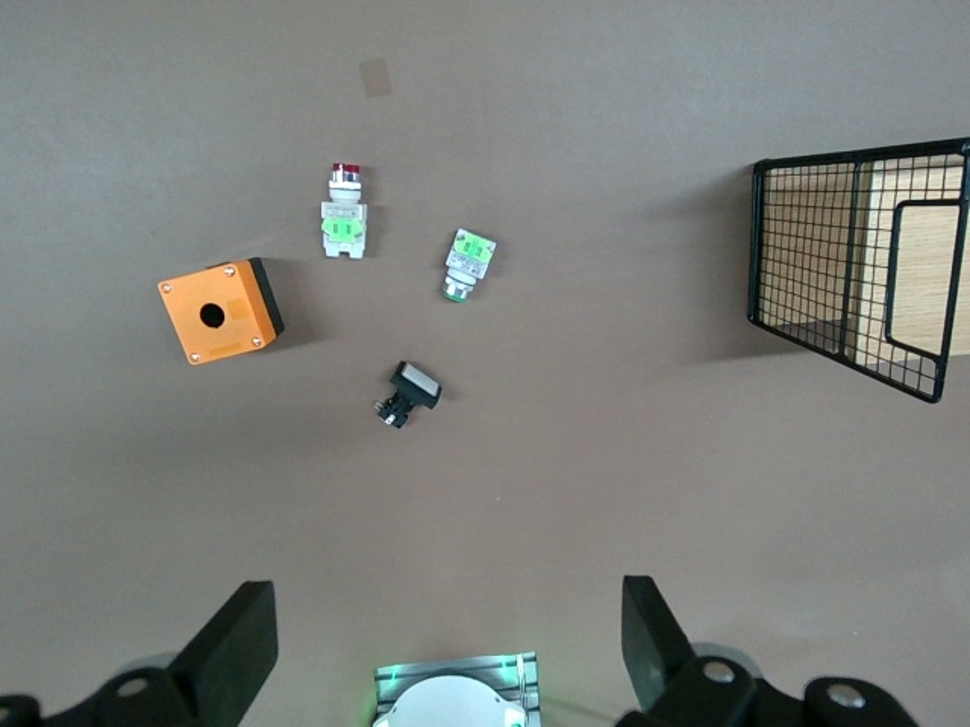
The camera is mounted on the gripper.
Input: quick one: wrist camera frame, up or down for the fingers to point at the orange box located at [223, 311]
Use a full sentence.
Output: In the camera picture, the jaws need to travel toward the orange box by going up.
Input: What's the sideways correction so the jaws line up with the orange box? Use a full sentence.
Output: The lateral shift required before the jaws line up with the orange box is 22.4 centimeters to the left.
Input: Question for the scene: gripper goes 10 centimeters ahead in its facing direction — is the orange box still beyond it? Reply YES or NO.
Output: YES
